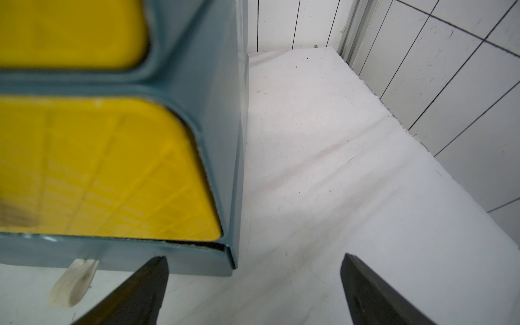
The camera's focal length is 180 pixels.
Question: Which way, up or down in its own camera frame, should the end effector shift to point directly at the yellow drawer @ (101, 172)?
Answer: Up.

Question: What side-to-side motion aligns the claw with the yellow drawer @ (101, 172)? Roughly is fine. Spell it out.
Answer: Four centimetres to the left.

Question: Estimate how far from the lens the yellow drawer @ (101, 172) is. Roughly is fine. Spell it out.
Answer: Five centimetres.

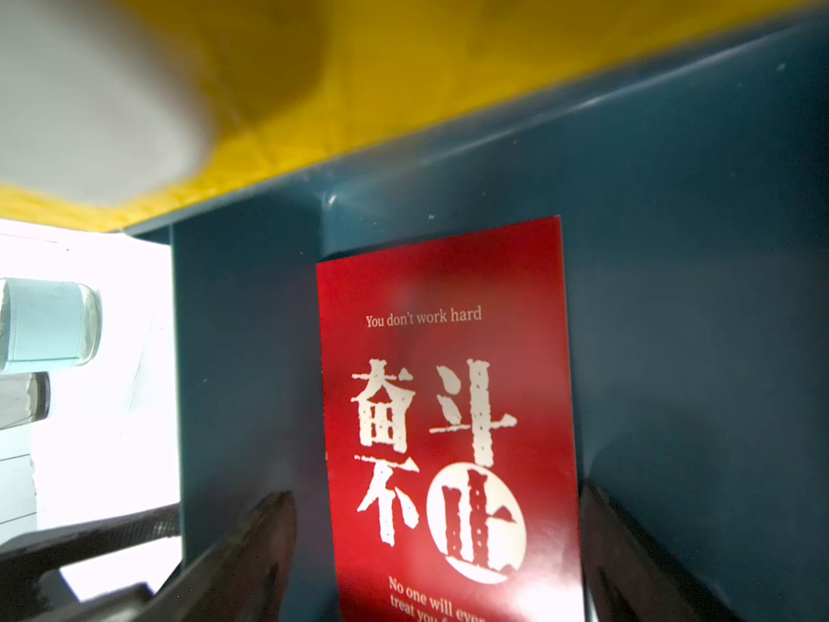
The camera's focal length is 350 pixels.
Question: What side-to-side motion aligns the claw with the mint-lidded jar @ (39, 318)? Roughly is fine. Spell it out.
Answer: Thirty-five centimetres to the left.

Question: Estimate how far from the lens the mint-lidded jar @ (39, 318) is. Roughly is fine. Spell it out.
Answer: Thirty centimetres.

